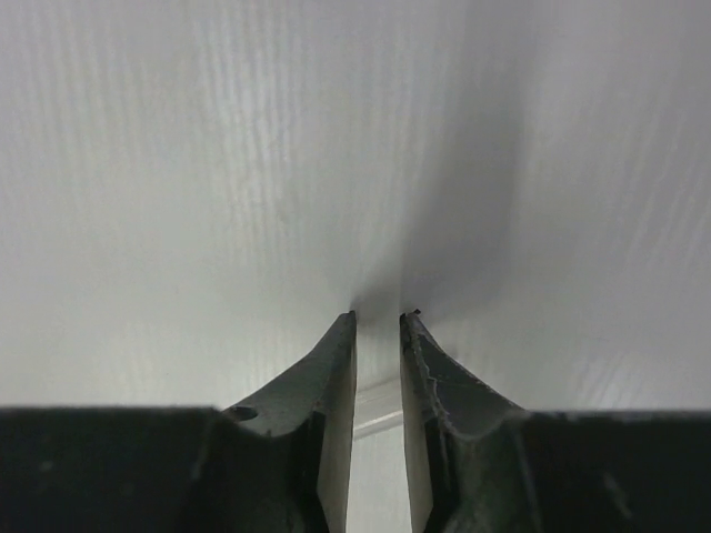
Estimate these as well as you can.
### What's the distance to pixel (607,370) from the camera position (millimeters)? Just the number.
148

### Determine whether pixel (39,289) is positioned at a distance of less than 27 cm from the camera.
yes

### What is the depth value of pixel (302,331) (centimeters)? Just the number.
15.9

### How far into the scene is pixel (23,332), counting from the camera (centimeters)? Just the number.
17.8

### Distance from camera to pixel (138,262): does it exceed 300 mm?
no

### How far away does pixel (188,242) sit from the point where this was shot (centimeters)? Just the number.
15.0

